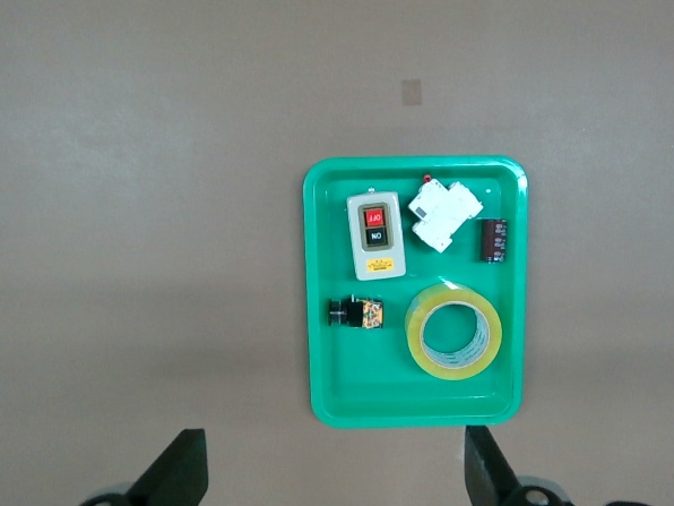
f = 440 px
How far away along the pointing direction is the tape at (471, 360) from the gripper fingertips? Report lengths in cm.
35.6
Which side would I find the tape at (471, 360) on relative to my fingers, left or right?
right
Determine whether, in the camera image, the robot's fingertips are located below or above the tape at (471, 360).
below
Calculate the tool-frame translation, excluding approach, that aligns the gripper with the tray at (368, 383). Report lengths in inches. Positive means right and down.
0.5, 4.8
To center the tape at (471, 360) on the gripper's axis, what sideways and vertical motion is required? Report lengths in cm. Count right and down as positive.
13.6, 7.8
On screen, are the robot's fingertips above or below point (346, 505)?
above
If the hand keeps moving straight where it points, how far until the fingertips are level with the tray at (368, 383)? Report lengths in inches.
15.7
